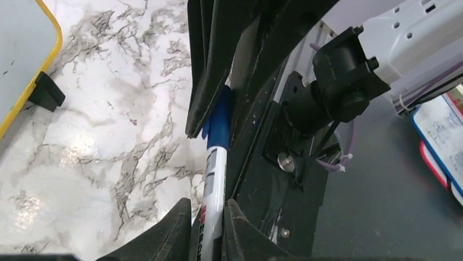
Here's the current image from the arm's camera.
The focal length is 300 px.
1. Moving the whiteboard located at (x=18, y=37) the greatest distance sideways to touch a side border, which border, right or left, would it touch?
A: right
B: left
A
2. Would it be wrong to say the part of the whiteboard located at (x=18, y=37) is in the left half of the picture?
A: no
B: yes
A
